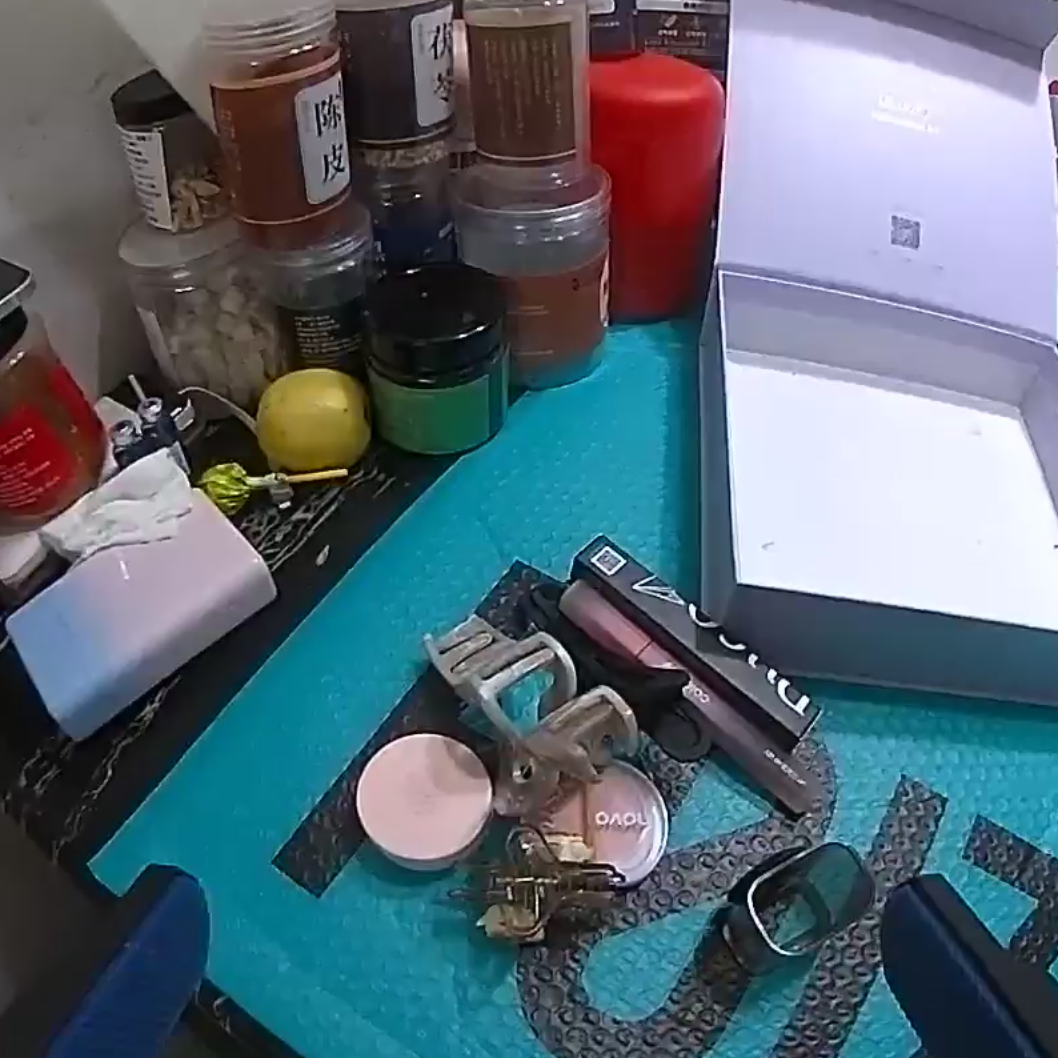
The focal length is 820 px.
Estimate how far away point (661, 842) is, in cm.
30.0
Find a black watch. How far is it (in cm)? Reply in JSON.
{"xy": [792, 898], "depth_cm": 29.5}
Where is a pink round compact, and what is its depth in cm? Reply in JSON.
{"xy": [424, 797], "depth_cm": 29.3}
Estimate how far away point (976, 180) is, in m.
0.390
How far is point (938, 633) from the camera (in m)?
0.311
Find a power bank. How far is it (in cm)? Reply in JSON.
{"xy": [139, 620], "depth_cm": 32.5}
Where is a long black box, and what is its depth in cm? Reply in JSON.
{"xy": [705, 653], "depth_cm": 32.0}
